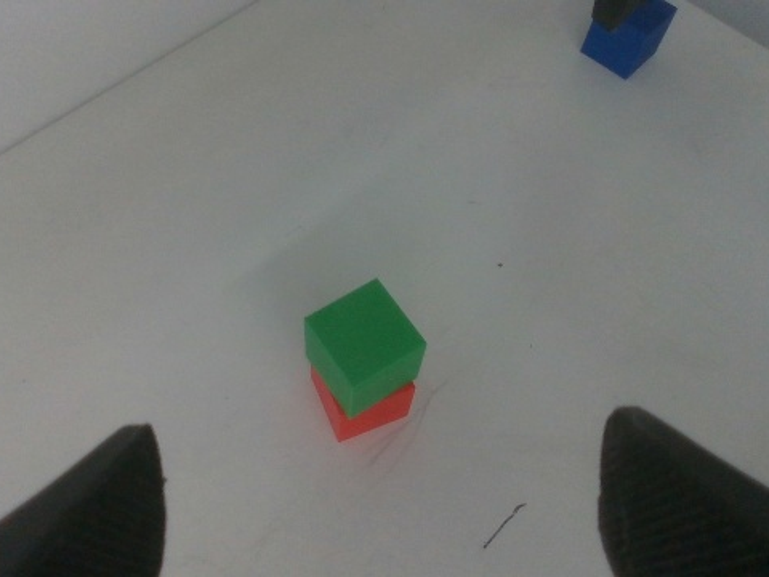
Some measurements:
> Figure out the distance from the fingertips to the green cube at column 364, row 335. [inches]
11.3 inches
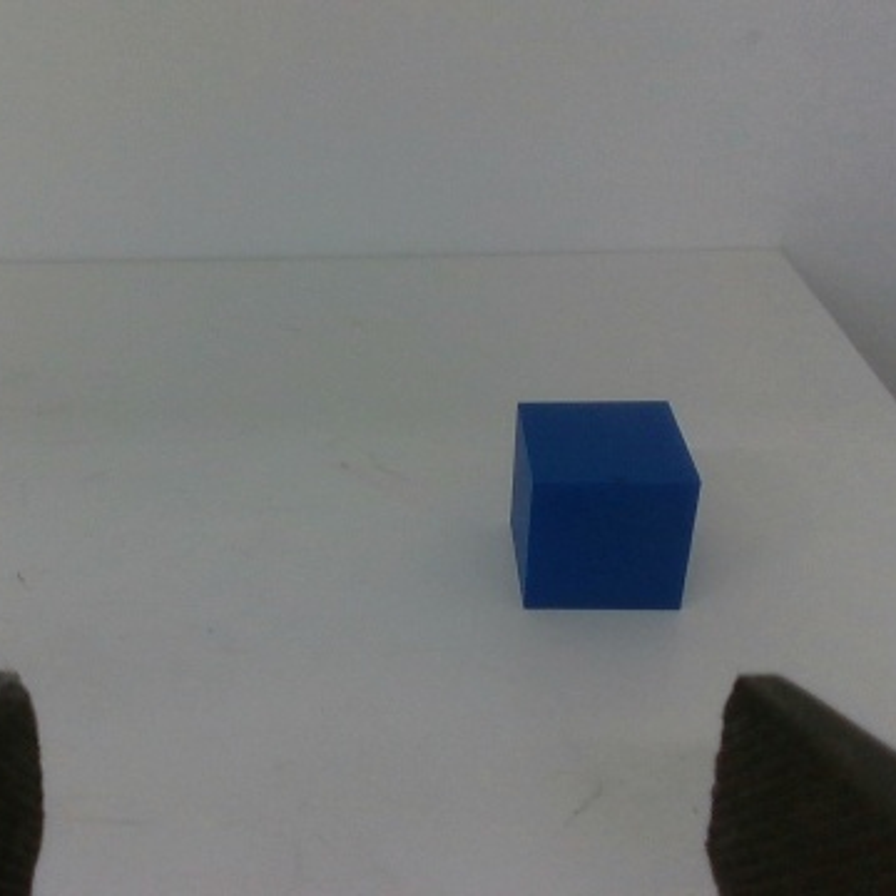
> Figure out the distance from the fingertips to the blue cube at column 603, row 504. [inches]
9.7 inches
